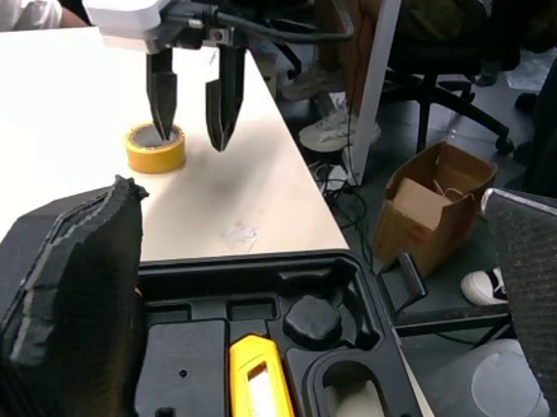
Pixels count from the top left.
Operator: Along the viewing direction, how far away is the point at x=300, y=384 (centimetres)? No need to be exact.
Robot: ~24 cm
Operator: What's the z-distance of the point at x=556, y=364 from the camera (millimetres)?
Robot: ~75 mm
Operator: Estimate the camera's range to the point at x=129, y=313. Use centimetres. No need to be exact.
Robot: ~9 cm
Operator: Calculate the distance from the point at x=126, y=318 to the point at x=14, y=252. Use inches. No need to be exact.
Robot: ~1 in
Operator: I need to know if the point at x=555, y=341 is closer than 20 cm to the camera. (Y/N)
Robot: Y
